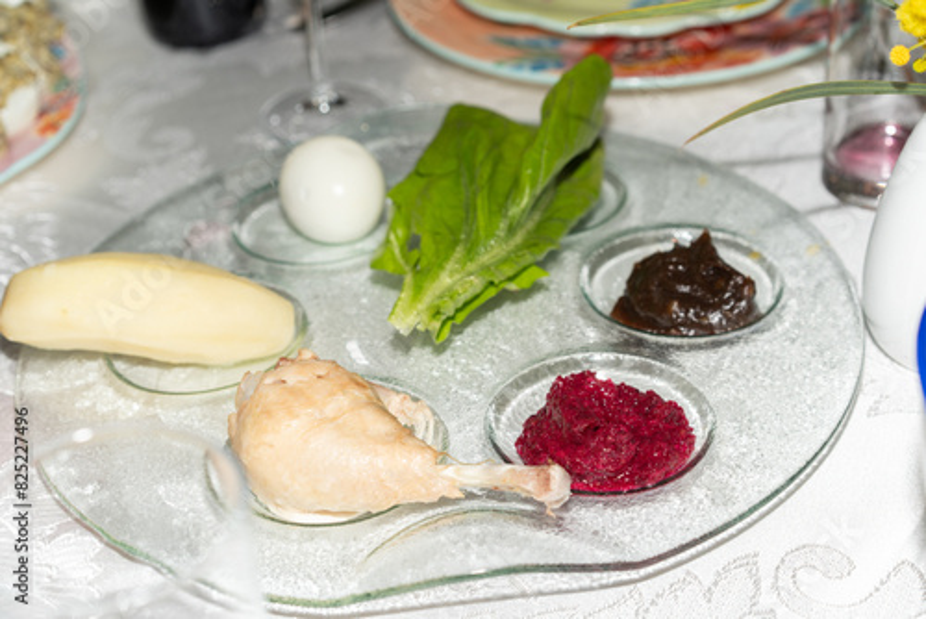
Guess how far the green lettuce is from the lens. 29.0 inches
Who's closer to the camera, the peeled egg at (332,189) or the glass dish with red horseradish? the glass dish with red horseradish
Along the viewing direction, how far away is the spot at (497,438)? 25.1 inches
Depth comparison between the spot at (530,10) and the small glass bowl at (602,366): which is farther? the spot at (530,10)
